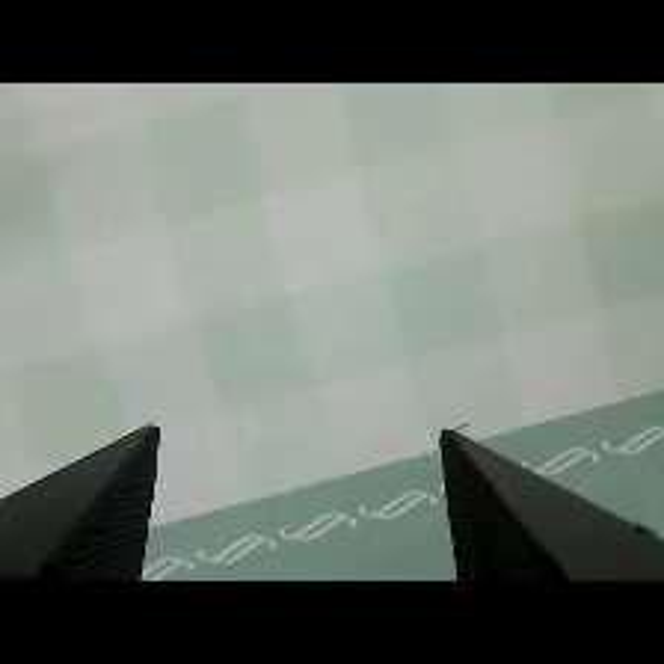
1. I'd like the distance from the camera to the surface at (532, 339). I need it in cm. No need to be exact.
29 centimetres.
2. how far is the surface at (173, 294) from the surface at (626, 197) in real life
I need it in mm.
185 millimetres.
